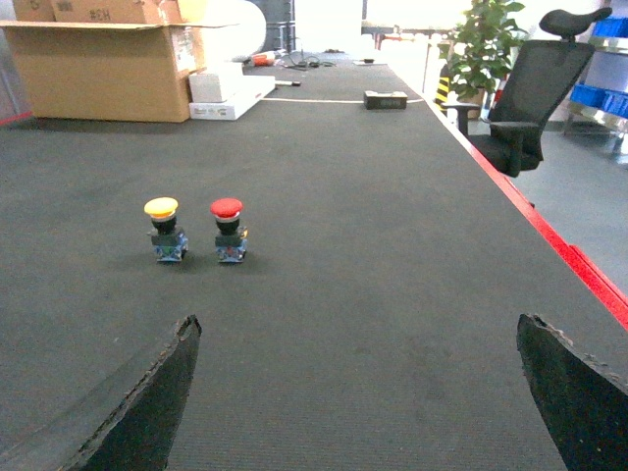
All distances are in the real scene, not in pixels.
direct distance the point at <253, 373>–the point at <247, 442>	0.066 meters
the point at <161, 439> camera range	0.082 meters
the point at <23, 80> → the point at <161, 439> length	1.382 meters
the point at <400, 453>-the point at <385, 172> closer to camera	The point at <400, 453>
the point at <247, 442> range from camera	0.305 meters
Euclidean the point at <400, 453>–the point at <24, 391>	0.323 meters
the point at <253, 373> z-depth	0.360 meters
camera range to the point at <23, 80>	1.097 meters
